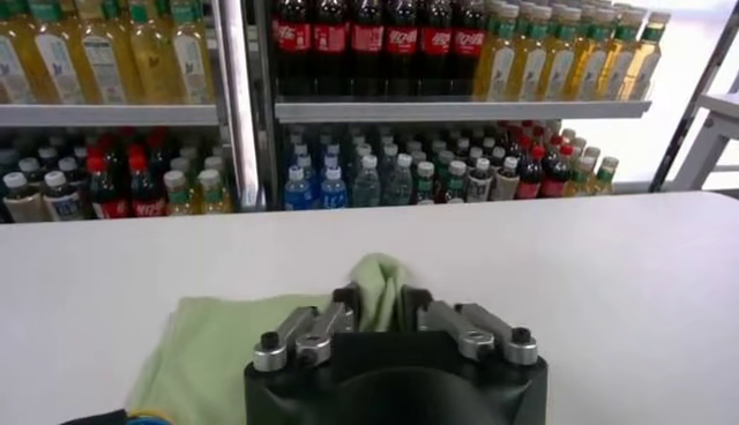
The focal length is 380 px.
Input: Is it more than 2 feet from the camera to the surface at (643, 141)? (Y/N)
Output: Y.
